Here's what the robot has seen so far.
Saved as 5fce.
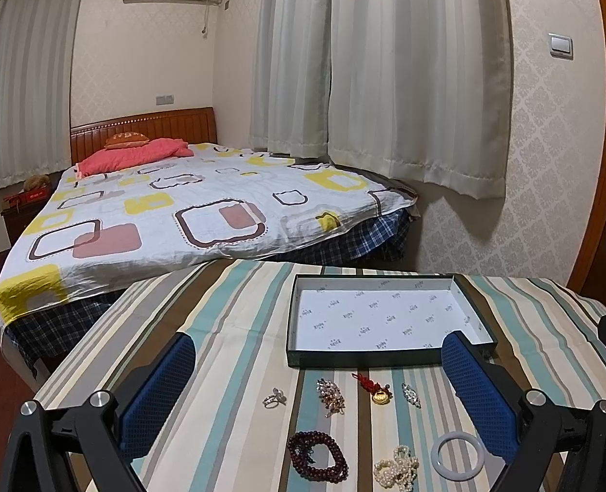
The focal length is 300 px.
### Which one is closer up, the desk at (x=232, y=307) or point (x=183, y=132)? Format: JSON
{"value": "desk at (x=232, y=307)"}

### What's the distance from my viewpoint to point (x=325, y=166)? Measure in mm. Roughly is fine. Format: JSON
{"value_mm": 1429}

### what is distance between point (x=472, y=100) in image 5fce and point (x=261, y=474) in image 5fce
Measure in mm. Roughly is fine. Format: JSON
{"value_mm": 1067}

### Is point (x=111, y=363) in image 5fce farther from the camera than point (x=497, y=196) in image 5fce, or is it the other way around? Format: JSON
{"value": "point (x=497, y=196) in image 5fce"}

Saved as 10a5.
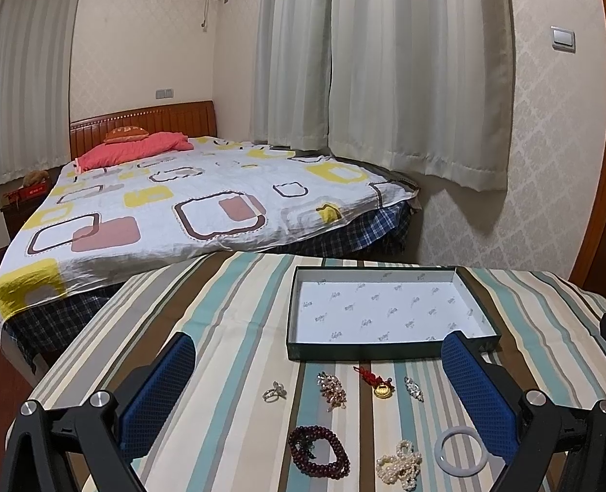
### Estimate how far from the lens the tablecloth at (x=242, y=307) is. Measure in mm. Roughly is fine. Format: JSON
{"value_mm": 496}

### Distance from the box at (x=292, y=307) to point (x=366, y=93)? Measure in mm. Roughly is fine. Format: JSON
{"value_mm": 1012}

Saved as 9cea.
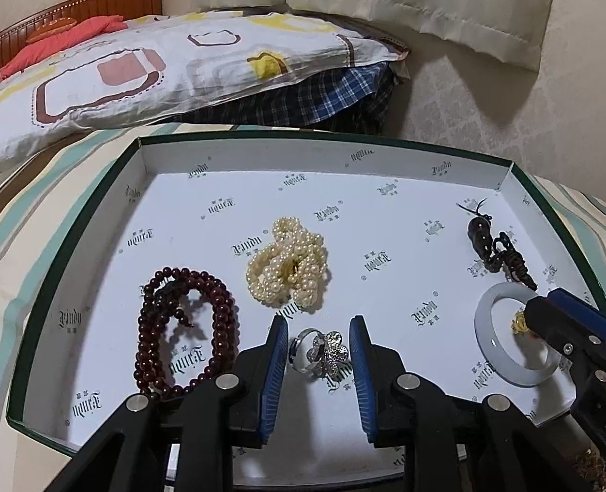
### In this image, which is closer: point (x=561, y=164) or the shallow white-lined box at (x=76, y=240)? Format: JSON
{"value": "shallow white-lined box at (x=76, y=240)"}

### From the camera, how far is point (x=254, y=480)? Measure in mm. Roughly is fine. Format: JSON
{"value_mm": 89}

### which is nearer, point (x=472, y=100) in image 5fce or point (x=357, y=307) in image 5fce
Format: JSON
{"value": "point (x=357, y=307) in image 5fce"}

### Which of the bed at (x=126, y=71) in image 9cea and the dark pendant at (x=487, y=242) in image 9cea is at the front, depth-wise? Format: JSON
{"value": "dark pendant"}

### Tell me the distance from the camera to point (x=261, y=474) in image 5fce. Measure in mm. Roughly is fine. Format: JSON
{"value_mm": 248}

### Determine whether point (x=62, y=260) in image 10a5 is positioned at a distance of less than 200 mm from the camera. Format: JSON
{"value": false}

